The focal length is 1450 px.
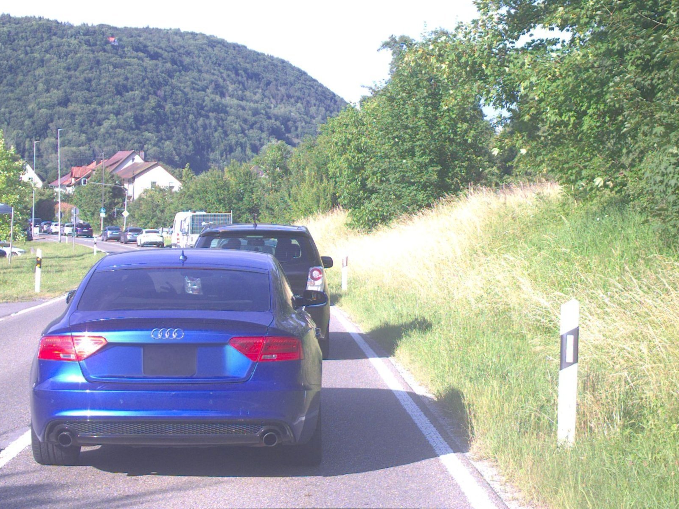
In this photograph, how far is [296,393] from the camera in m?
8.37

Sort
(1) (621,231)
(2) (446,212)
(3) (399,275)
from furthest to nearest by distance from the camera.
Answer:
1. (2) (446,212)
2. (3) (399,275)
3. (1) (621,231)

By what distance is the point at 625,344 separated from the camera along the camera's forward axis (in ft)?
41.7

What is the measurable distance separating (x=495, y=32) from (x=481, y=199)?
21.6 metres

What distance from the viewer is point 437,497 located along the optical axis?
8.36 metres

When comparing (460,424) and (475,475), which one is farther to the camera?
(460,424)

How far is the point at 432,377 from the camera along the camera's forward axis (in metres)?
15.1

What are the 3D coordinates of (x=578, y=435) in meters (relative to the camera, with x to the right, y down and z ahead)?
(1.63, 1.22, 9.92)

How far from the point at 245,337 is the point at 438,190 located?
161 ft

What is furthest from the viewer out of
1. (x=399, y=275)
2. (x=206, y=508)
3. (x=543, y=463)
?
(x=399, y=275)

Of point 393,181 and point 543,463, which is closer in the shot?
point 543,463

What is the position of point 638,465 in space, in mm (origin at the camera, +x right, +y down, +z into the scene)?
(1758, 1234, 8575)

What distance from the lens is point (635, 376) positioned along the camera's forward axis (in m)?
12.3

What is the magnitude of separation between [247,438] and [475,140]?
1982 inches

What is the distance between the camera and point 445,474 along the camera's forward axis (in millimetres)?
9245

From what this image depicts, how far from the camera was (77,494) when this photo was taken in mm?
8414

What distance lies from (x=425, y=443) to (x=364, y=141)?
53159 mm

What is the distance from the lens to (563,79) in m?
23.5

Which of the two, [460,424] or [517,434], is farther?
[460,424]

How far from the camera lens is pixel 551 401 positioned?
11.4m

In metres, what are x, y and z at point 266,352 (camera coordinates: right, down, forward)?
(-0.42, 0.56, 8.38)

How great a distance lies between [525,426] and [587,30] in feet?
61.3

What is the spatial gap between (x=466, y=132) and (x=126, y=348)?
5014 cm
